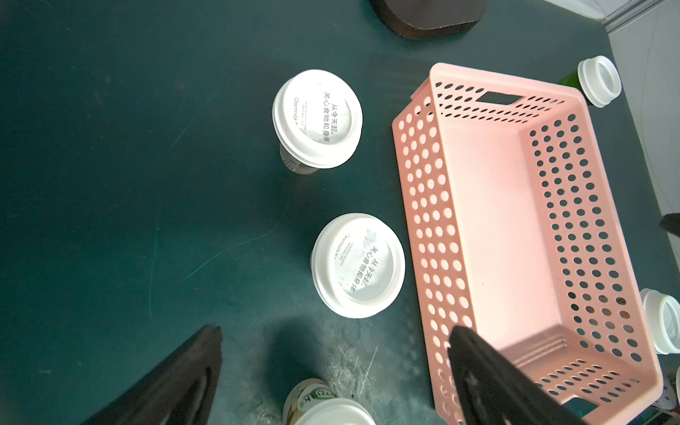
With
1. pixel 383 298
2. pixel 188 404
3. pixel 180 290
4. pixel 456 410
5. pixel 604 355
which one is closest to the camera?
pixel 188 404

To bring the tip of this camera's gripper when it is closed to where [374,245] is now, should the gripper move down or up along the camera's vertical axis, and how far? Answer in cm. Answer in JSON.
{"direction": "up", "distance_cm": 2.3}

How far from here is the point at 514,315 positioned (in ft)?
1.008

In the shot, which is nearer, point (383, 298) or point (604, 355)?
point (383, 298)

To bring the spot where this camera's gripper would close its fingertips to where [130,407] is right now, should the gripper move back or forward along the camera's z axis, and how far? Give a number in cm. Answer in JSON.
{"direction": "back", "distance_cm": 3.6}

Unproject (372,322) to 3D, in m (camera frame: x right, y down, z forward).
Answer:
(0.037, 0.113, 0.245)

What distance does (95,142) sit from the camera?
7.61 inches

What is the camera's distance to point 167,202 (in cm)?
20.3

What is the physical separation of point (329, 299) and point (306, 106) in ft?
0.449

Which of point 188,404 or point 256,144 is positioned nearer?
point 188,404

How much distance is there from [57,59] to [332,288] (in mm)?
282

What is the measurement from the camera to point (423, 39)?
337mm

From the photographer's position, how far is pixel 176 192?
207mm

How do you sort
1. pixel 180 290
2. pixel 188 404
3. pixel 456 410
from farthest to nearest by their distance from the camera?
pixel 456 410 > pixel 180 290 > pixel 188 404

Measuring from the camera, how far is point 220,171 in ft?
0.727

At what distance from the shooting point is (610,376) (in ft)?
0.893

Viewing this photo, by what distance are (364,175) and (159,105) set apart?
0.206 m

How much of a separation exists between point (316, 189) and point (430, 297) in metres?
0.158

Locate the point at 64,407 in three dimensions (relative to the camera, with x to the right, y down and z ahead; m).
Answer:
(-0.186, 0.130, 0.162)

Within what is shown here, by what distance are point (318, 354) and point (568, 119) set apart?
1.374 feet

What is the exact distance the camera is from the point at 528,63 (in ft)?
1.368

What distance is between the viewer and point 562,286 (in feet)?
1.080

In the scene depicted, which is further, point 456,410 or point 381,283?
point 456,410

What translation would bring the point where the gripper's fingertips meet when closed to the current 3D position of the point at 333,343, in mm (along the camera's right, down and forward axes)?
(-3, 74, 134)

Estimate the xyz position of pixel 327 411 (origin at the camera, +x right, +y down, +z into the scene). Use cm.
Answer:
(-0.6, 12.6, 15.5)

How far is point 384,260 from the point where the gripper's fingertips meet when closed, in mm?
91

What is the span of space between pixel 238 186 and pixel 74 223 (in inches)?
4.70
